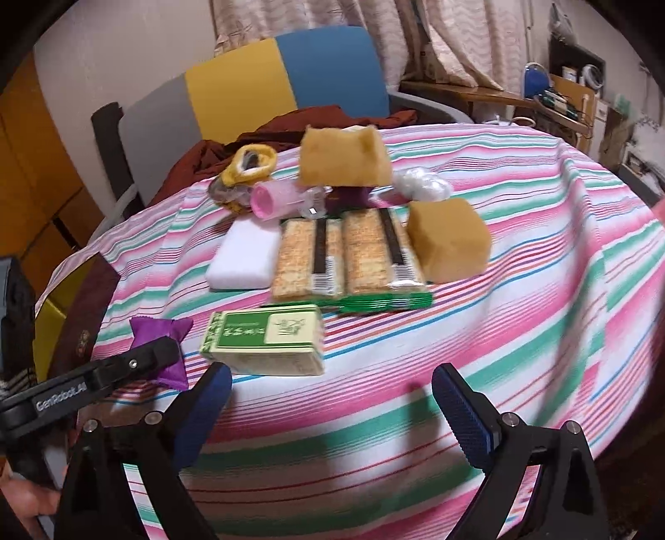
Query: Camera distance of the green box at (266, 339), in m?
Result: About 0.136 m from the camera.
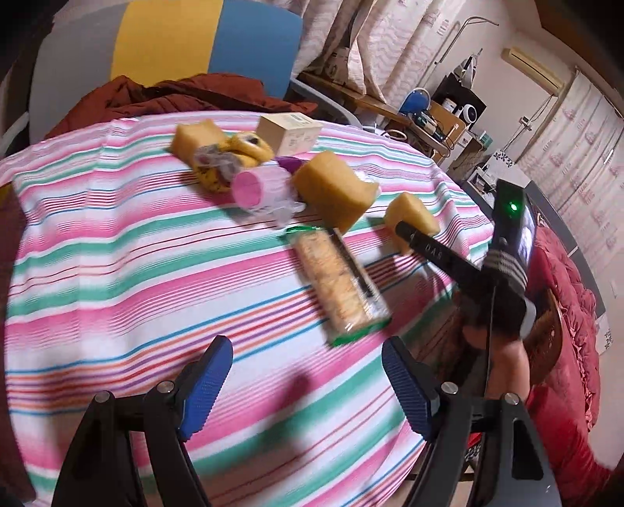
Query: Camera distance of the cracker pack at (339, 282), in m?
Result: About 0.183 m from the camera.
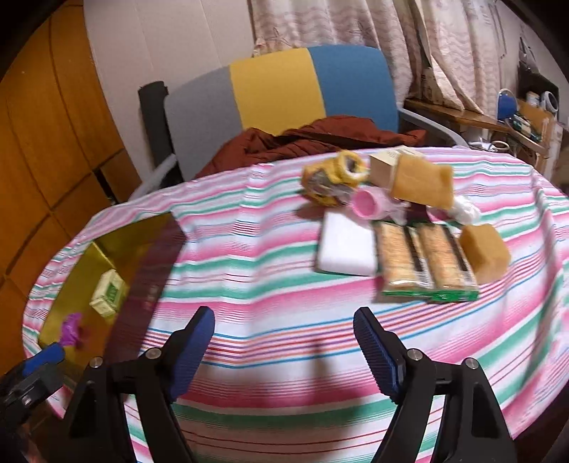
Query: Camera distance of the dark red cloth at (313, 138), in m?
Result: About 0.545 m from the camera.
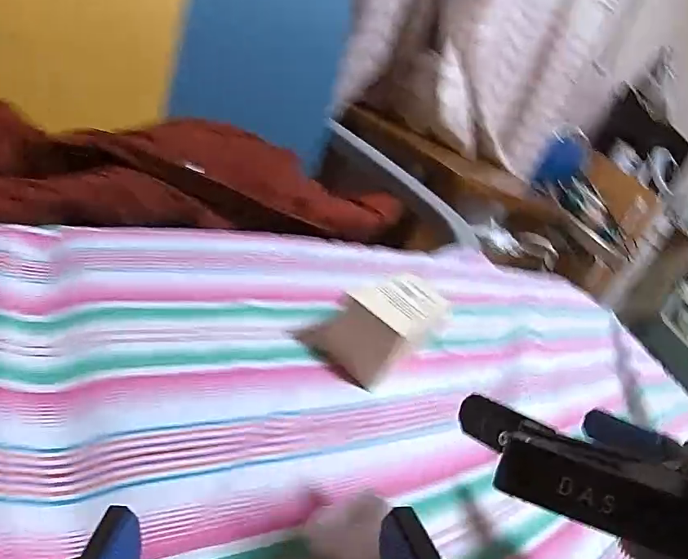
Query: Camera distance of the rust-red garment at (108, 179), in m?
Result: About 0.465 m from the camera.
